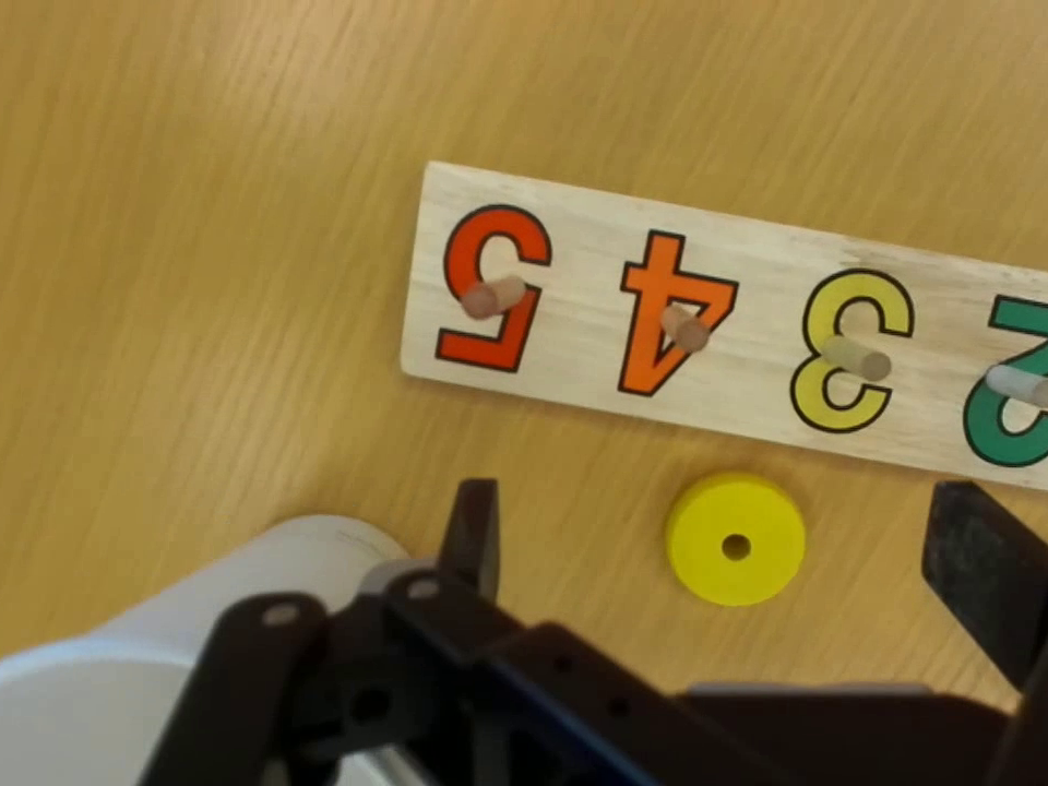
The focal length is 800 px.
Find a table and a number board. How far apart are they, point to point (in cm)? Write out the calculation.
Table: pixel (137, 274), depth: about 21.5 cm
Number board: pixel (767, 332), depth: about 20.0 cm
Offset in the image plane: about 16.6 cm
Depth offset = 21.5 - 20.0 = 1.5 cm
Straight-line distance = sqrt(offset in the image plane^2 + depth offset^2) = sqrt(16.6^2 + 1.5^2) = 16.7 cm
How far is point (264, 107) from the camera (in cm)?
20.4
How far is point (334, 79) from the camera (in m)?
0.202
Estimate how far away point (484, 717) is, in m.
0.094
